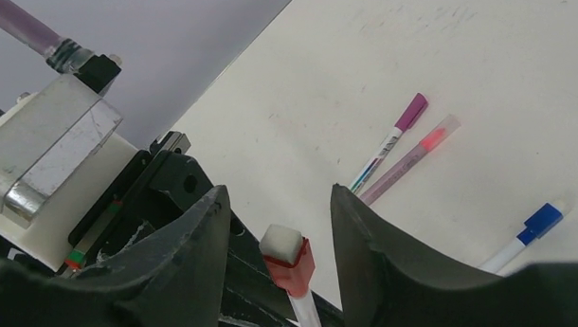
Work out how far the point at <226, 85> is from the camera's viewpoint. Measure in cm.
61.5 cm
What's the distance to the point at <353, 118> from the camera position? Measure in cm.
44.6 cm
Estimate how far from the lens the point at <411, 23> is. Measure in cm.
46.2 cm
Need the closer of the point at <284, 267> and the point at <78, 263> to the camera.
the point at <284, 267>
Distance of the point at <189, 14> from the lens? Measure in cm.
65.5 cm
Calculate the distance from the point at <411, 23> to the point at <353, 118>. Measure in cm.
13.3 cm
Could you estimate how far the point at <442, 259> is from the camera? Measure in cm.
8.3 cm
